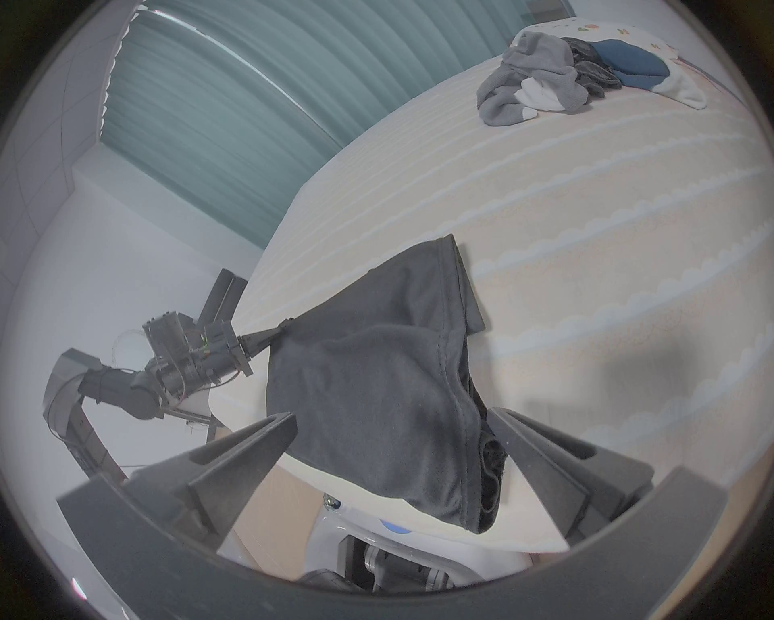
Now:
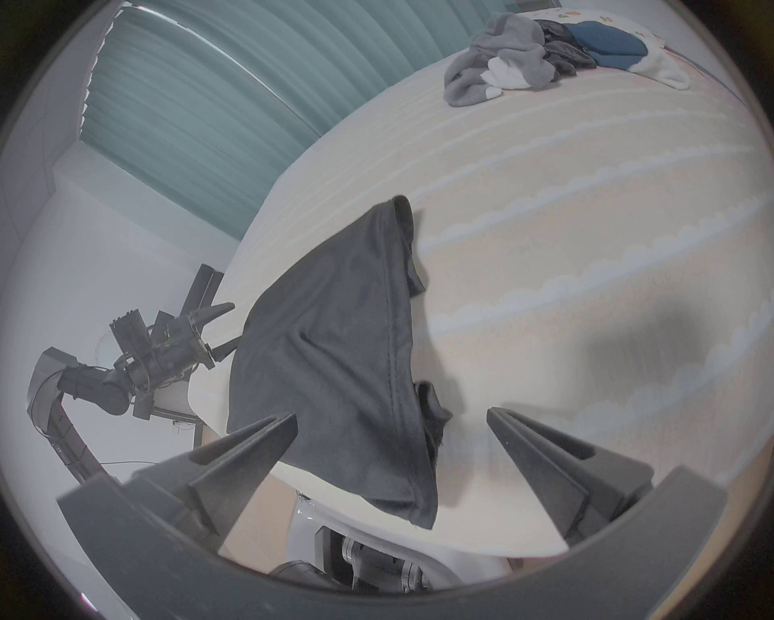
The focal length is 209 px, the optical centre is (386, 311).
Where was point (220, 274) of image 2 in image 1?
[242, 280]
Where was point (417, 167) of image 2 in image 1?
[463, 188]
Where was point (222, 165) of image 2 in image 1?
[245, 174]
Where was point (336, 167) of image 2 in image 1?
[369, 181]
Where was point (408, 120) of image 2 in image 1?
[442, 136]
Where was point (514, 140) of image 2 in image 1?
[558, 168]
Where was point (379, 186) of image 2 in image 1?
[423, 204]
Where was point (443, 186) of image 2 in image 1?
[493, 210]
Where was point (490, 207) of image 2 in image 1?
[543, 235]
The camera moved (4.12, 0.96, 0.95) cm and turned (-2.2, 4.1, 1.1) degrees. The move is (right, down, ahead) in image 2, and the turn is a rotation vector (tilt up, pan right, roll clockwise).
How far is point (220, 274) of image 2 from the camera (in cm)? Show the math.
In image 1: (242, 280)
Lens distortion: too large to triangulate
Depth ≈ 191.6 cm
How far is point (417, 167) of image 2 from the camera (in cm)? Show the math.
In image 1: (463, 188)
Lens distortion: too large to triangulate
Depth ≈ 23.1 cm
